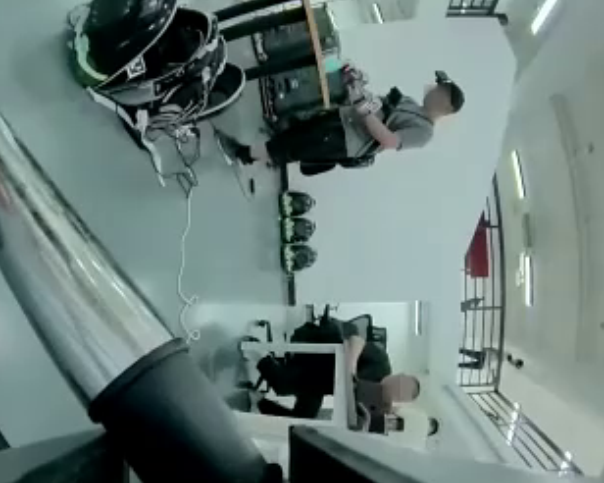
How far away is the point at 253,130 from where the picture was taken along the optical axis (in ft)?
10.171

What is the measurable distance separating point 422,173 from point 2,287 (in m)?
4.470

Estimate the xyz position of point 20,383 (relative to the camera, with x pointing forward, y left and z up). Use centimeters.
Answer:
(45.0, 66.2, -34.0)

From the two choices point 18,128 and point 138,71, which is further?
point 138,71

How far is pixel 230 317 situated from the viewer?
6.419ft

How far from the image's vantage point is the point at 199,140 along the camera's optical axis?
1628 mm

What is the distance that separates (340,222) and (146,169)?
326.7cm

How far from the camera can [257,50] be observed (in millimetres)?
3739

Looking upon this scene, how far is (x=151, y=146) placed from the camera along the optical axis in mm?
1164

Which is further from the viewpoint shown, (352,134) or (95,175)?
(352,134)

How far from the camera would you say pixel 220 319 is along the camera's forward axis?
5.844 feet

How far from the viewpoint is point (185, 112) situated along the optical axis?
1.085 m

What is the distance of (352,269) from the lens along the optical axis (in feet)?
13.675

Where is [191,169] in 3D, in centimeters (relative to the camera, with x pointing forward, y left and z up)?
(155.8, 59.1, 41.2)

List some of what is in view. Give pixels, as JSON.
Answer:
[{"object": "chrome wand", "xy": [22, 211]}]

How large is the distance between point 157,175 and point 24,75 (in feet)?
2.326

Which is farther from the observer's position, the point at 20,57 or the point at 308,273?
the point at 308,273

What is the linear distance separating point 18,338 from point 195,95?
3.338 ft
